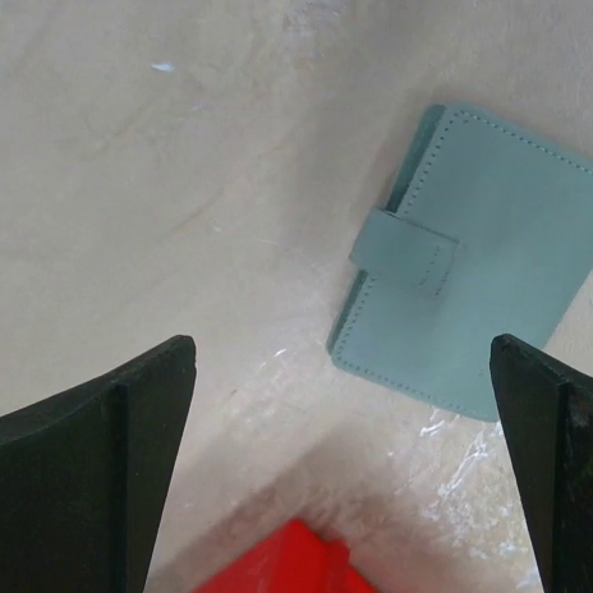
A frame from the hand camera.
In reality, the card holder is 3.2 inches wide.
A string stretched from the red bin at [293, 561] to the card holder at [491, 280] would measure 5.9 inches.
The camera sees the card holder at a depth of 7.2 inches.
